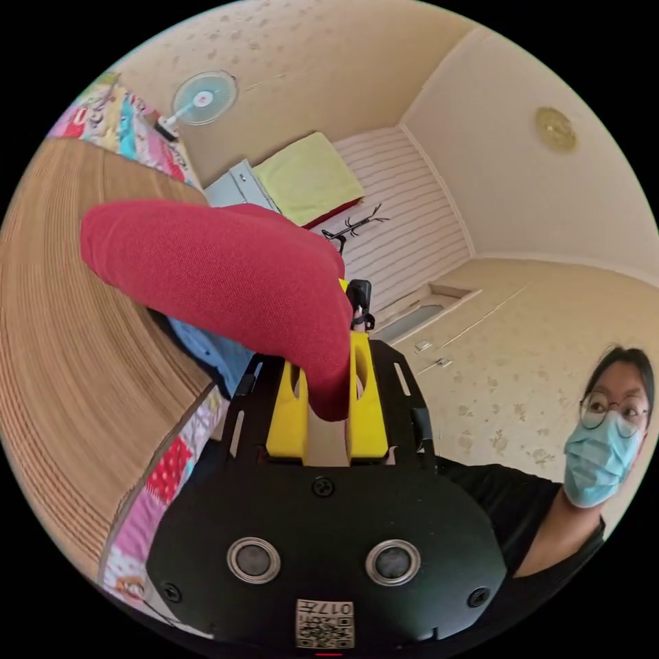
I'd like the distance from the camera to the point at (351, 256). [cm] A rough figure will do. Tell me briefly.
In camera coordinates, the point at (351, 256) has a depth of 227 centimetres.
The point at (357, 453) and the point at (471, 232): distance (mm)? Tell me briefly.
Measured point to point, the point at (357, 453) and the point at (471, 232) are 3331 millimetres apart.
